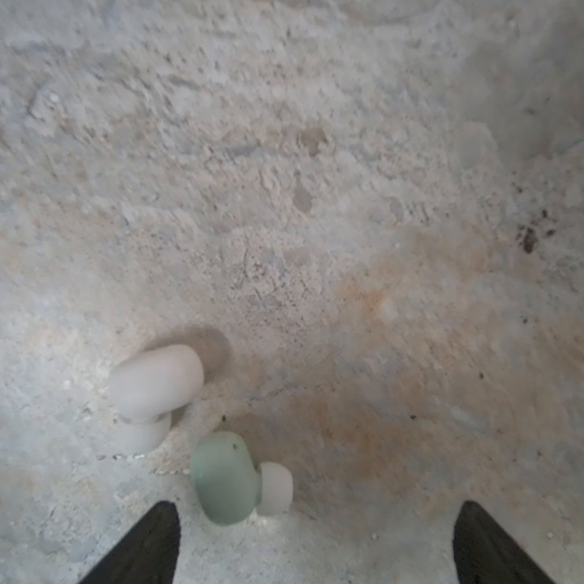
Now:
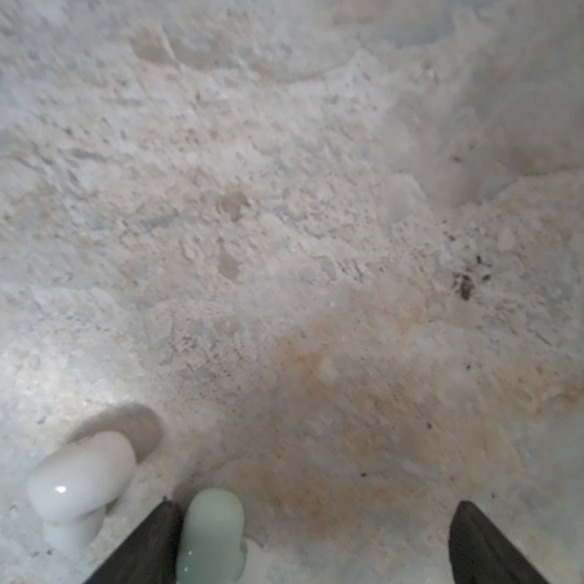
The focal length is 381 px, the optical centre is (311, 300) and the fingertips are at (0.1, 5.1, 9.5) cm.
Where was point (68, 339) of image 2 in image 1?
[149, 255]
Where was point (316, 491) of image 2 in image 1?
[365, 427]
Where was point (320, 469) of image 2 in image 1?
[372, 407]
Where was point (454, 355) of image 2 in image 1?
[511, 307]
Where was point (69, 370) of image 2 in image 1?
[148, 285]
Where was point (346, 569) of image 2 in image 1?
[388, 509]
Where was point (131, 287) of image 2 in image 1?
[211, 212]
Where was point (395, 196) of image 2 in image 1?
[467, 143]
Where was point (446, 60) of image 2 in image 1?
[529, 12]
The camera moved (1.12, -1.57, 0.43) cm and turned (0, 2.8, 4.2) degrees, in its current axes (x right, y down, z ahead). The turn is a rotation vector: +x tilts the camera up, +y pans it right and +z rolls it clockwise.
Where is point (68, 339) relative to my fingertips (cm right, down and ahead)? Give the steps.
Same point in image 1: (149, 255)
Lens distortion: small, but non-square pixels can throw off triangulation
Estimated depth ≈ 8.9 cm
Right of the camera = (x - centre x) × depth / focal length = (68 - 311) × 8.9 / 381 = -5.7 cm
Down from the camera = (y - centre y) × depth / focal length = (339 - 300) × 8.9 / 381 = 0.9 cm
Offset = (right, down, depth) - fingertips = (-5.7, 0.9, 8.9) - (0.1, 5.1, 9.5) = (-5.8, -4.2, -0.6) cm
Would closing now pinch that exact spot? no
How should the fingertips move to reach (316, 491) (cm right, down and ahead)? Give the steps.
Same point in image 1: (365, 427)
Lens distortion: small
Corrected for the turn = (365, 427) rotated by (0, -2.8, -4.2) degrees = (355, 423)
Shift in y = 423 - 491 = -68 px
Pixels from centre = 423 - 300 = 123 px
Depth = (focal length × move down - pixels from centre × move ahead) / shift = (381 × (-1.57) - 123 × 0.43) / (-68) = (-598.17 - 52.89) / (-68) = -651.06 / (-68) = 9.6 cm
Right of the camera ≈ 0.1 cm
Down from the camera ≈ 4.4 cm
Offset = (right, down, depth) - fingertips = (0.1, 4.4, 9.6) - (0.1, 5.1, 9.5) = (0.0, -0.7, 0.1) cm
Would closing now pinch that exact spot? yes
